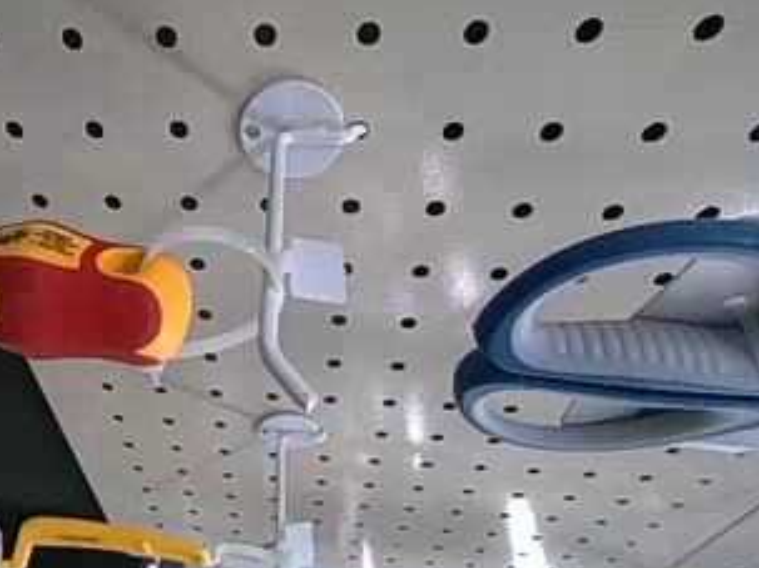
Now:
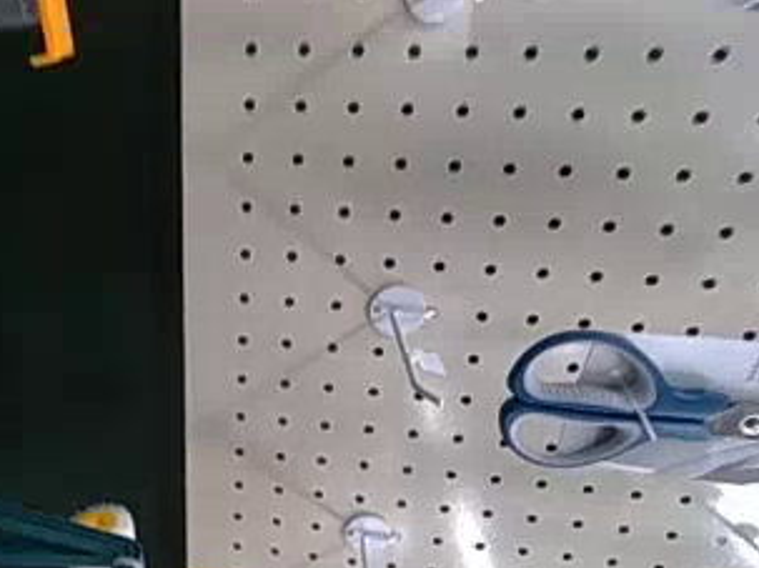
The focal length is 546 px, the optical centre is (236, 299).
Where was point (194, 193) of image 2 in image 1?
out of view
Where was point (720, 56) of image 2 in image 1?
out of view
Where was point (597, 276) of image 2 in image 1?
[706, 24]
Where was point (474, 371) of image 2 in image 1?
[435, 226]
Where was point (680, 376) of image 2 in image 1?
out of view
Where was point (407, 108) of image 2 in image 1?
out of view
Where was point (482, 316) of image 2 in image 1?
[452, 129]
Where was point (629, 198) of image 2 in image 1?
out of view
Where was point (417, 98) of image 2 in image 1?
out of view
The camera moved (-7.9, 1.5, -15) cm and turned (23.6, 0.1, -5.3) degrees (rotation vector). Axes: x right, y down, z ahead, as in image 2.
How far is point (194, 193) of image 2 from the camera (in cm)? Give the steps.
In image 1: out of view, so can't triangulate
Estimated depth ≈ 32.7 cm
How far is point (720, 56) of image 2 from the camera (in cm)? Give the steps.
In image 1: out of view, so can't triangulate
Estimated depth ≈ 26.5 cm
